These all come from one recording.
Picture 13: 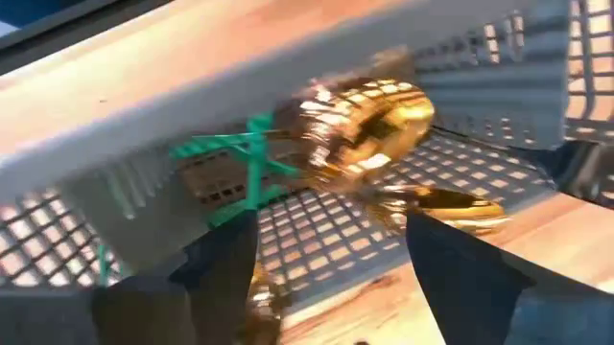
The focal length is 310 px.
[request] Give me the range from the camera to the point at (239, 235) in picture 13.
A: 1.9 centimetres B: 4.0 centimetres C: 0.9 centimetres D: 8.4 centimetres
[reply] D
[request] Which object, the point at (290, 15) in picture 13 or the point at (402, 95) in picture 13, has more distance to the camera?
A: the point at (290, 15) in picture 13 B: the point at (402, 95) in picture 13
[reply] A
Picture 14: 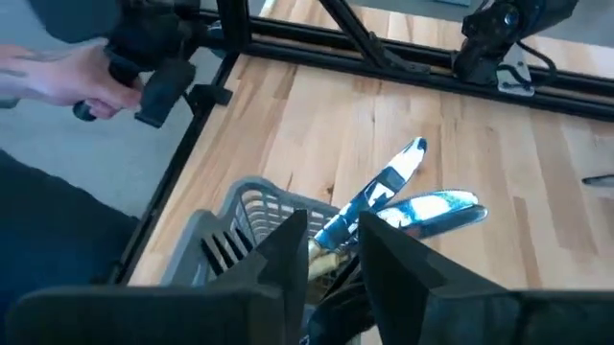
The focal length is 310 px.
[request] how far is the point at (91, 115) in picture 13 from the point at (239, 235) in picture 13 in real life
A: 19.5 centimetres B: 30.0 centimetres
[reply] A
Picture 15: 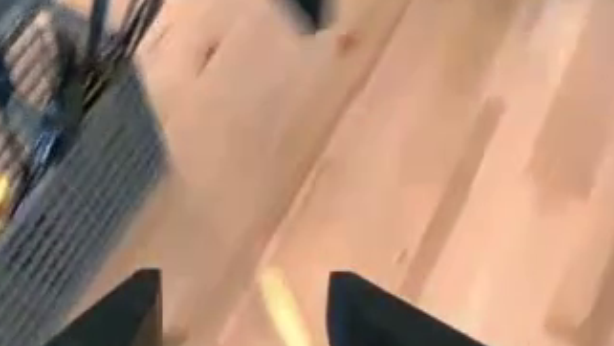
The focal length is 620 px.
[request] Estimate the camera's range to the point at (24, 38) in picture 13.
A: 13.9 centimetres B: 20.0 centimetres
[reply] B
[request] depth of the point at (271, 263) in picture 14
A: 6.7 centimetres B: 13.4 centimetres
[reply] A
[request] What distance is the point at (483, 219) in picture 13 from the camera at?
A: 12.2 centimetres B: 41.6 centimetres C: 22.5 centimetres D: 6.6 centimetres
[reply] A
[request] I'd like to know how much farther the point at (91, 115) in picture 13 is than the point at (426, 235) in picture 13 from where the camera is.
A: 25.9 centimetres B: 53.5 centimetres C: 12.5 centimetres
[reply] C
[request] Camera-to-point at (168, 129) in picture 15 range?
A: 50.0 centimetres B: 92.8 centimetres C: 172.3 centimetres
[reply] A
